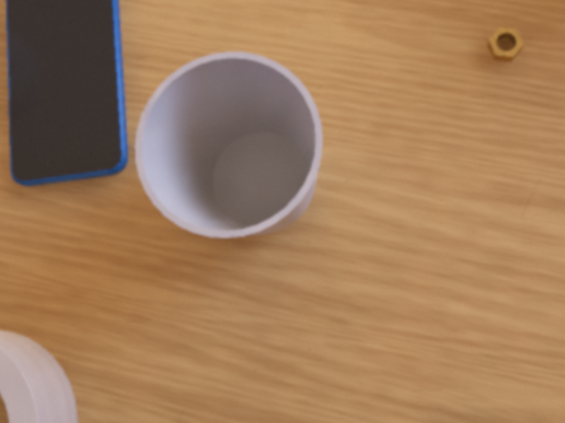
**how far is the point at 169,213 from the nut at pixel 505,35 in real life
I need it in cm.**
21.1 cm

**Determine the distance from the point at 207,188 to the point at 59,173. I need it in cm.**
8.9 cm

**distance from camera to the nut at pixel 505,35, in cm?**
42.4 cm

